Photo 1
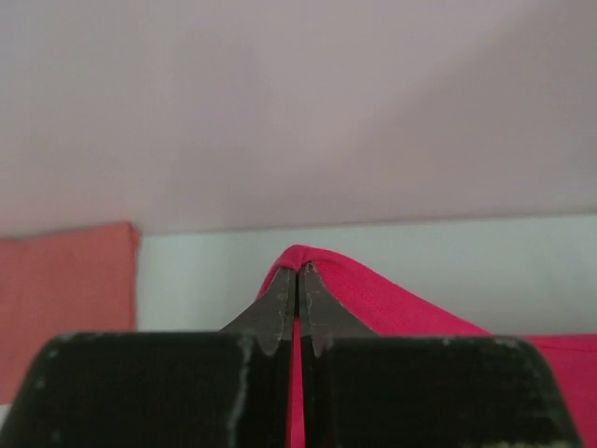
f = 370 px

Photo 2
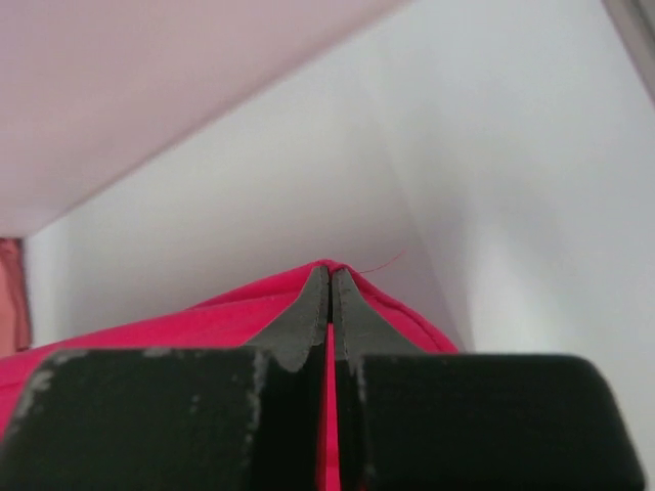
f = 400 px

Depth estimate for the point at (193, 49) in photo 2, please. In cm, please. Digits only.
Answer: 34.9
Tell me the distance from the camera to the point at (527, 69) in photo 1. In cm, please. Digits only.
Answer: 36.2
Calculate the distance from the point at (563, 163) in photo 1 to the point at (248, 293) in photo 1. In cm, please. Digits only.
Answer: 49.1
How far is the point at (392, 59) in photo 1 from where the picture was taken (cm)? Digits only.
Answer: 33.2
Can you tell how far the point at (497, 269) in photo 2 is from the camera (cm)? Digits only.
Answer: 34.9
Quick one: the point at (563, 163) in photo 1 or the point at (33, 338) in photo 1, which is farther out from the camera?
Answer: point at (563, 163) in photo 1
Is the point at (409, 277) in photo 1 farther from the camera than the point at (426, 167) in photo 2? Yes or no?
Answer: yes
